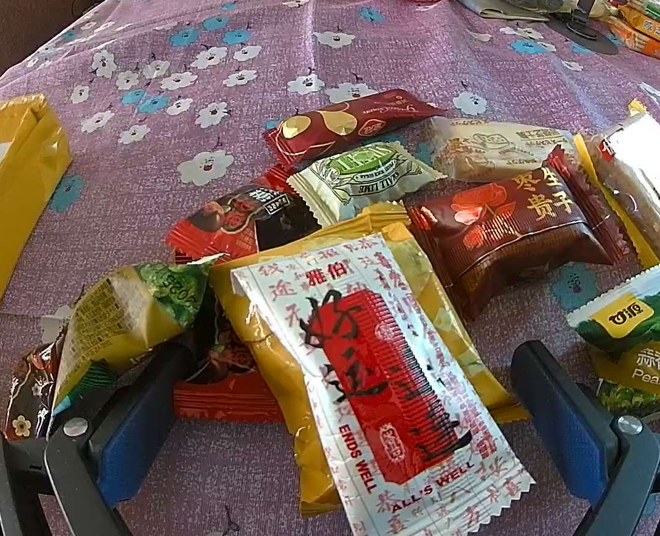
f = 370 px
how far away is the yellow packet located at (274,355) from the camera in this shot
I need it in cm. Answer in a sentence. The yellow packet located at (274,355) has a depth from the camera of 8.4 cm.
distance camera the brown packet located at (504,234)
I need it in cm. Answer in a sentence. The distance from the camera to the brown packet located at (504,234) is 10.4 cm.
Who is nearer to the camera, the white-and-red packet located at (384,385) or the spot at (164,274)? Answer in a sentence. From the camera's viewpoint, the closer of the white-and-red packet located at (384,385) and the spot at (164,274) is the white-and-red packet located at (384,385).
What's the camera depth reading for the green pea packet located at (639,348) in cm? Answer in a sentence. The distance between the lens and the green pea packet located at (639,348) is 8.1 cm.
What's the distance to the cracker pack located at (650,184) from the camera position in cm? Answer in a sentence. The camera sees the cracker pack located at (650,184) at a depth of 11.2 cm.
how far away is the spot at (86,327) from the camera in this shot
I need it in cm. Answer in a sentence. Along the camera's viewing axis, the spot at (86,327) is 8.0 cm out.
So is the spot at (578,254) further from the camera than 5 cm, would you say? Yes or no? Yes.
